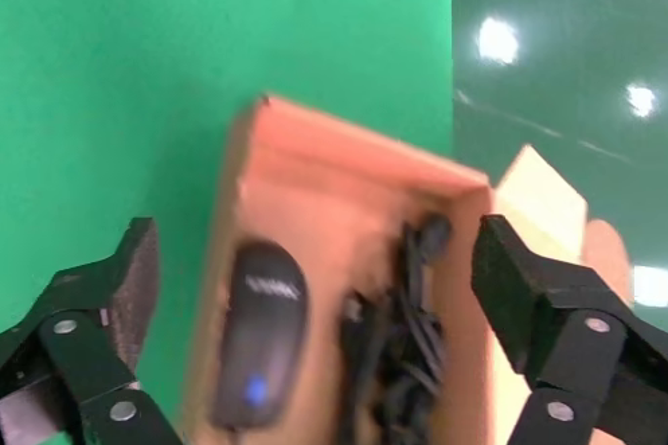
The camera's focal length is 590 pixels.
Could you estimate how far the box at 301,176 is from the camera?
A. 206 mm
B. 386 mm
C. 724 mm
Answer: B
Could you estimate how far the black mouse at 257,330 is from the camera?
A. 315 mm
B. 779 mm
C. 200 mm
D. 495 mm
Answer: A
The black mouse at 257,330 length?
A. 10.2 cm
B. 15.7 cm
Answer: A
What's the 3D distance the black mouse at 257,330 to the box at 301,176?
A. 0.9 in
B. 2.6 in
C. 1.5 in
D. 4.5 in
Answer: D
